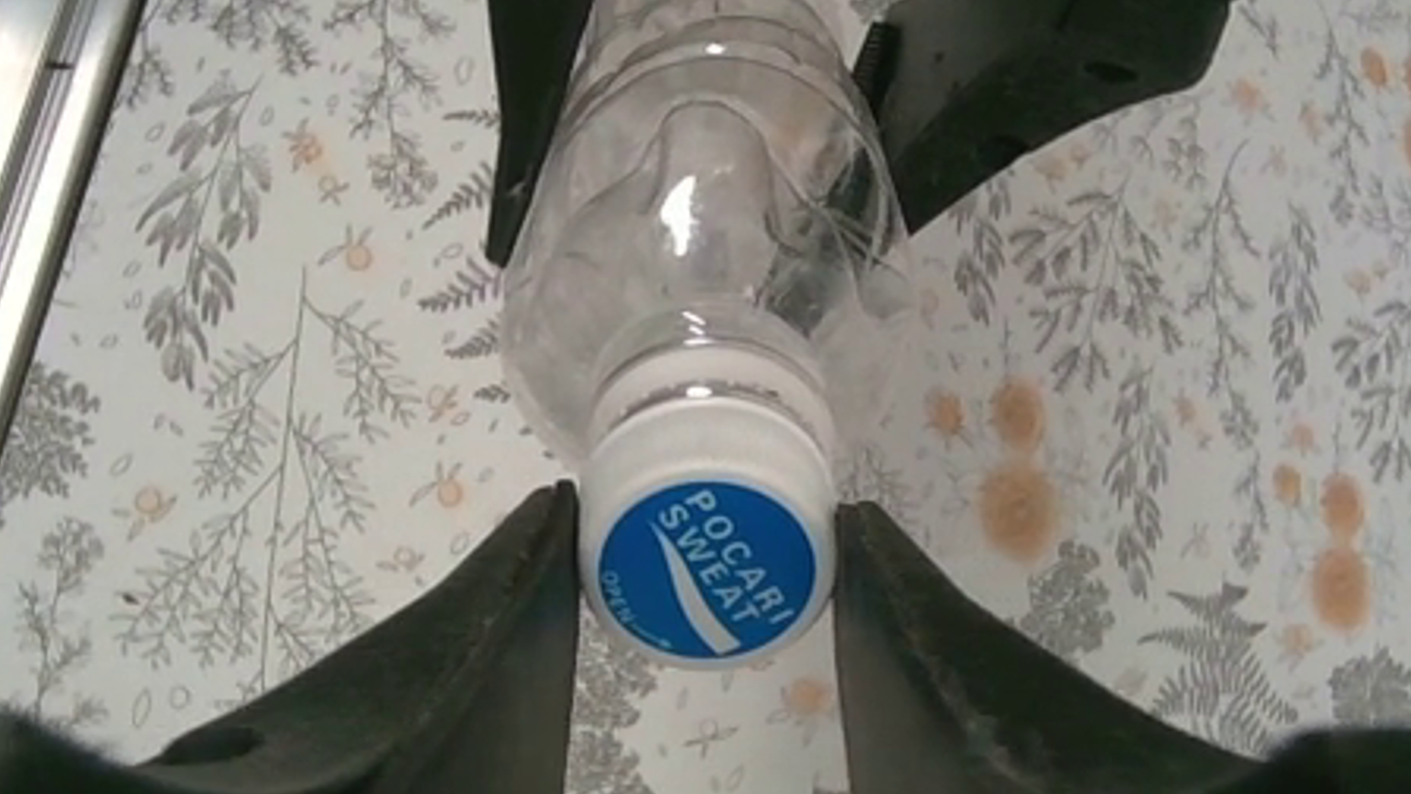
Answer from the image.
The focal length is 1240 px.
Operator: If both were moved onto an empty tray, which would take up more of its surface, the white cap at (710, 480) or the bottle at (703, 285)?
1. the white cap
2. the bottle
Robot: 2. the bottle
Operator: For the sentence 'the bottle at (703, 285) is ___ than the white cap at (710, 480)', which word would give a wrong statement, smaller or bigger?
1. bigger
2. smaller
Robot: 2. smaller
